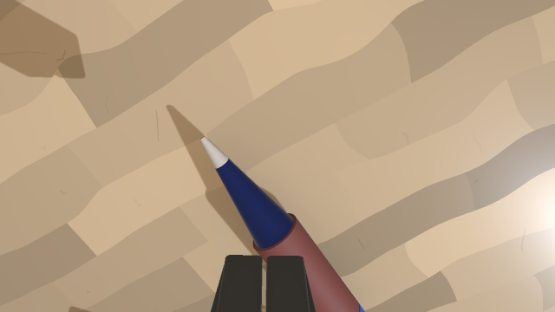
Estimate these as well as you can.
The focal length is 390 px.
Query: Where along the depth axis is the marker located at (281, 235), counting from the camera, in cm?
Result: about 12.6 cm
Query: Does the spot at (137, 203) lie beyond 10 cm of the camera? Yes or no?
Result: yes
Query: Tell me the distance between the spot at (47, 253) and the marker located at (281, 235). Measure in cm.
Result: about 8.9 cm
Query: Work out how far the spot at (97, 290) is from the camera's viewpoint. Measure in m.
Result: about 0.153 m
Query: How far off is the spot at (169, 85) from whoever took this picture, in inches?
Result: about 4.8 in
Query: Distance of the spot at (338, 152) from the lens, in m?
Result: about 0.131 m
